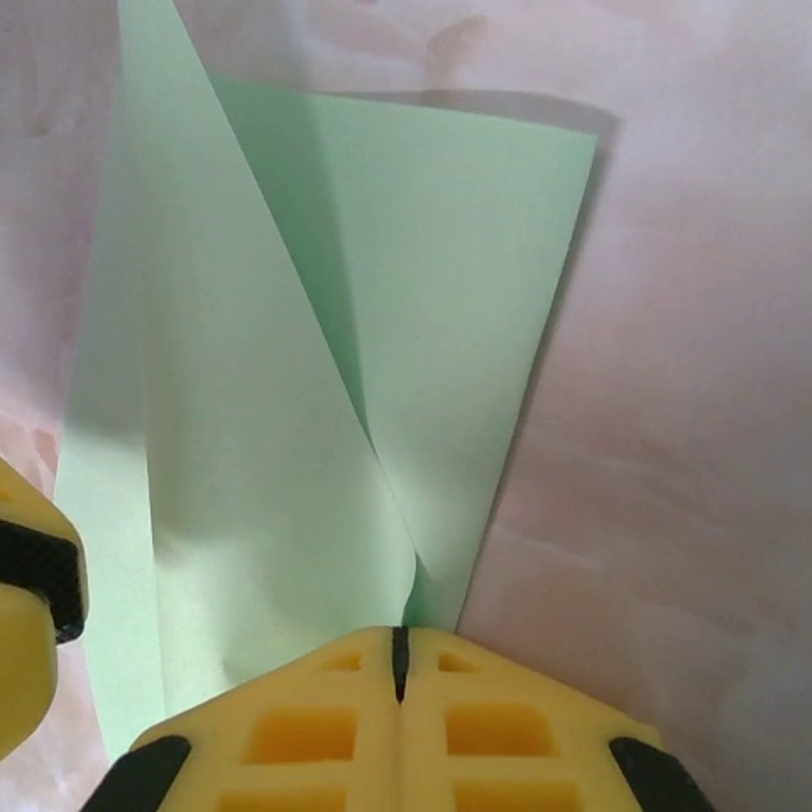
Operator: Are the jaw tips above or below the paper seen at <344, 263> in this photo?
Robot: below
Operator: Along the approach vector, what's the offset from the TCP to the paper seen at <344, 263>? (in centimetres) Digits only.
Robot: 2.8
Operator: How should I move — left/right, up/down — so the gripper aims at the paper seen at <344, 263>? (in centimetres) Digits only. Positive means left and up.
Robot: (+0.9, +5.0)
